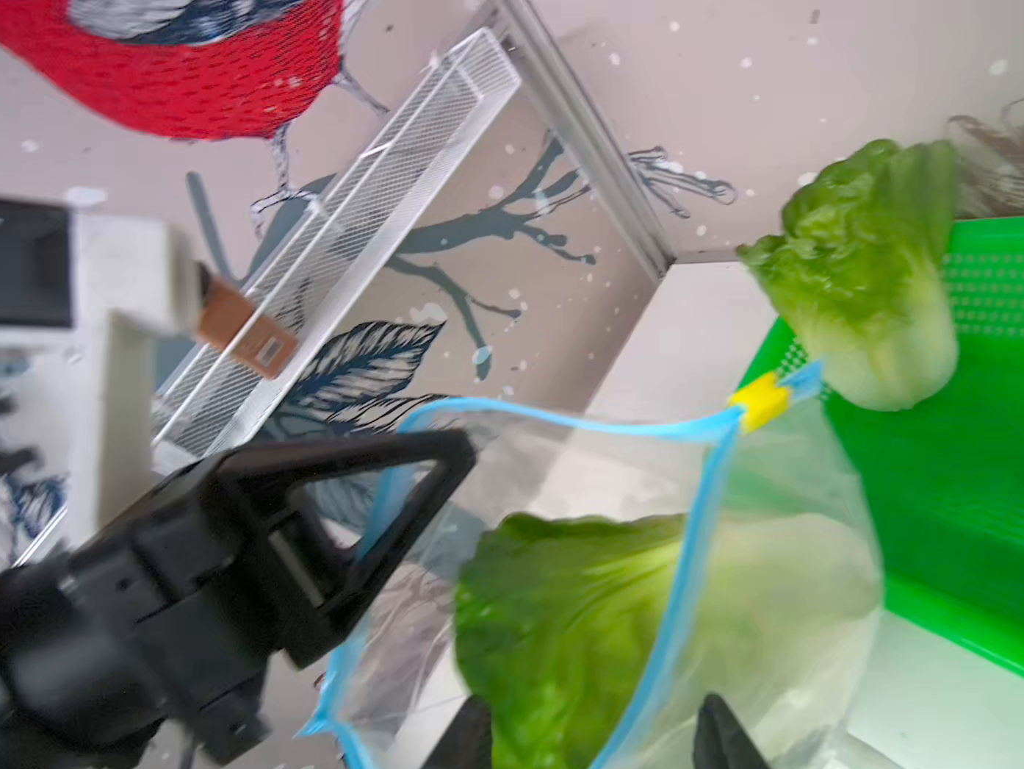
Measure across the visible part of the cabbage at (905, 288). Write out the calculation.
Physical size ≈ 16.5 cm
Opposite edges: (823, 170), (956, 361)
Size in pixels = √((956 - 823)² + (361 - 170)²) = 233 px
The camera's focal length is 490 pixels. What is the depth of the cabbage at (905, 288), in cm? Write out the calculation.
Depth = focal length · physical size / size in pixels = 490 · 16.5 / 233 = 34.7 cm
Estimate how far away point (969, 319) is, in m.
0.393
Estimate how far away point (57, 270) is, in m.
0.129
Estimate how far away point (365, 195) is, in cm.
47.7
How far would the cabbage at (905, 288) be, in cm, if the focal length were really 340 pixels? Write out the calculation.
Depth = focal length · physical size / size in pixels = 340 · 16.5 / 233 = 24.1 cm
